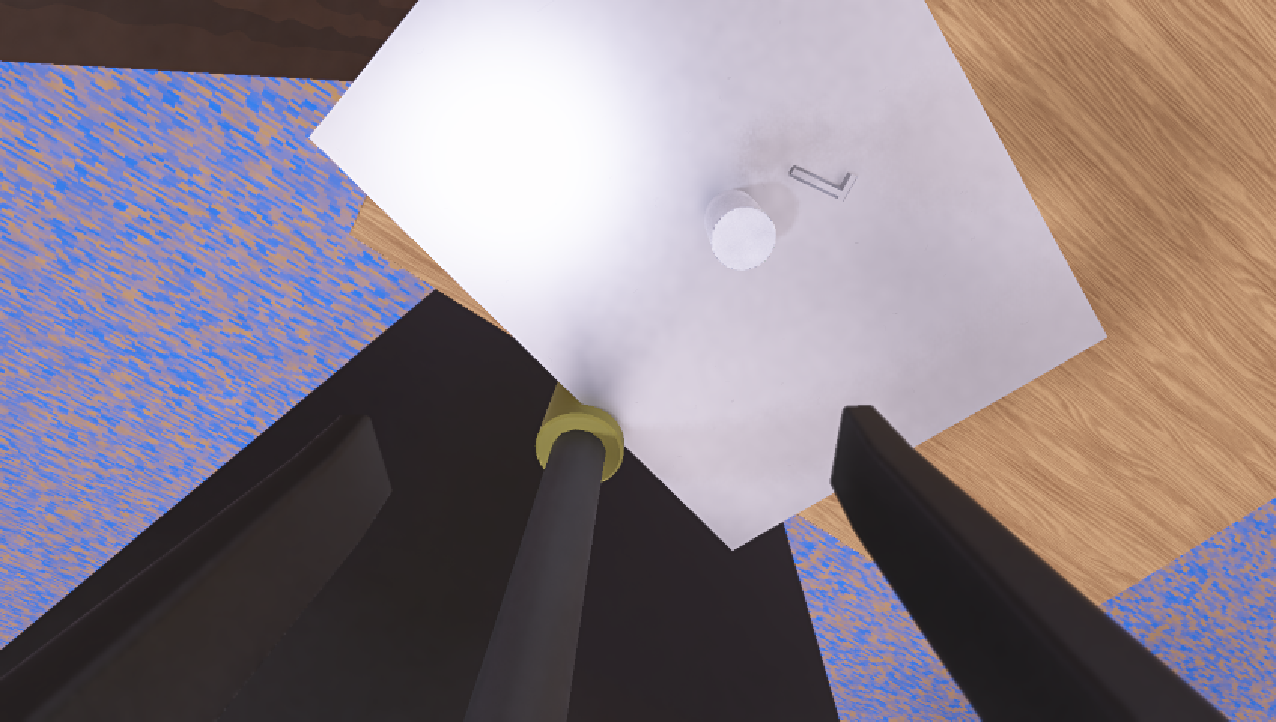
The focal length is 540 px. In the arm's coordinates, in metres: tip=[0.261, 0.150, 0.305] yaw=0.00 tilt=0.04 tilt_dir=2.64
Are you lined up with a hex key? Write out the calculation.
Hex key: at (823, 184)
Going straight down, the gripper lands at: (647, 199)
Error right in the image ≈ 0.142 m
Error up in the image ≈ 0.010 m
Image right, in the arm's axes = (cos(yaw), sin(yaw)) = (cos(0.00), sin(0.00)) = (1.000, 0.000)
Image up, in the arm's axes = (-sin(yaw), cos(yaw)) = (0.000, 1.000)
Move = error right · image right + error up · image up = 0.142 · (1.000, 0.000) + 0.010 · (0.000, 1.000) = (0.142, 0.010) m
Target = tip + move = (0.261, 0.150) + (0.142, 0.010) = (0.403, 0.160) m
Distance to move = √(0.142² + 0.010²) = 0.142 m
Lined up (within 0.02 m)? 0.142 ≥ 0.02, so no
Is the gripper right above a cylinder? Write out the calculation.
Cylinder: at (739, 230)
Going straight down, the gripper lands at: (647, 199)
Error right in the image ≈ 0.067 m
Error up in the image ≈ -0.011 m
Image right, in the arm's axes = (cos(yaw), sin(yaw)) = (cos(0.00), sin(0.00)) = (1.000, 0.000)
Image up, in the arm's axes = (-sin(yaw), cos(yaw)) = (0.000, 1.000)
Move = error right · image right + error up · image up = 0.067 · (1.000, 0.000) + (-0.011) · (0.000, 1.000) = (0.067, -0.011) m
Target = tip + move = (0.261, 0.150) + (0.067, -0.011) = (0.328, 0.139) m
Distance to move = √(0.067² + (-0.011)²) = 0.068 m
Lined up (within 0.02 m)? 0.068 ≥ 0.02, so no
